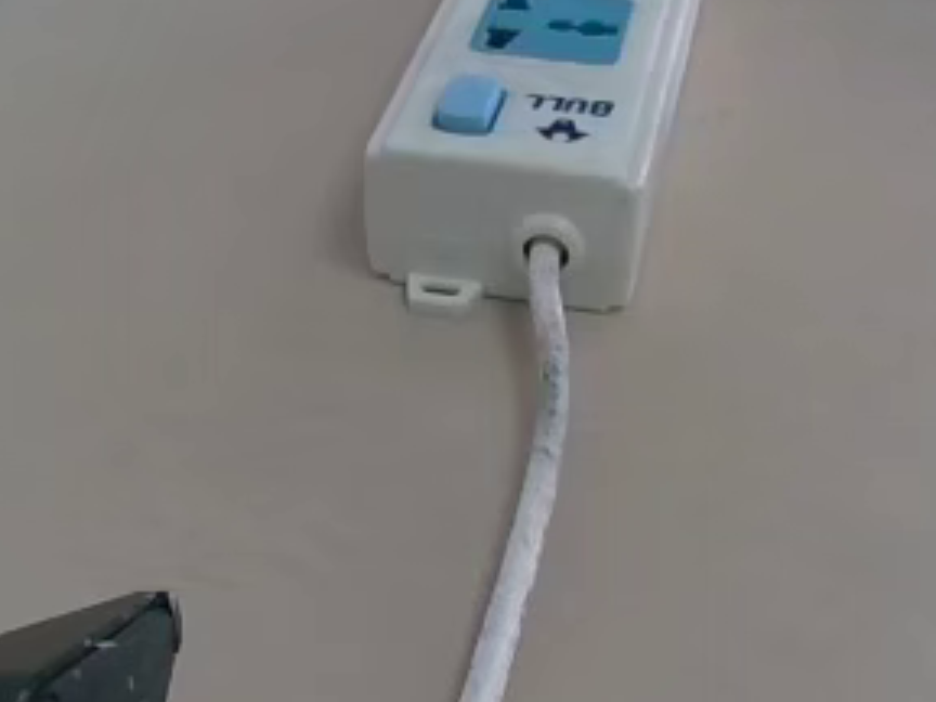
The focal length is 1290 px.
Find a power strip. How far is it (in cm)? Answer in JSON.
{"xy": [524, 125], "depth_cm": 24.9}
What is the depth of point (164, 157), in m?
0.306
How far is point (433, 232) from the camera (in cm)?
25.6
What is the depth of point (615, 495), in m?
0.230
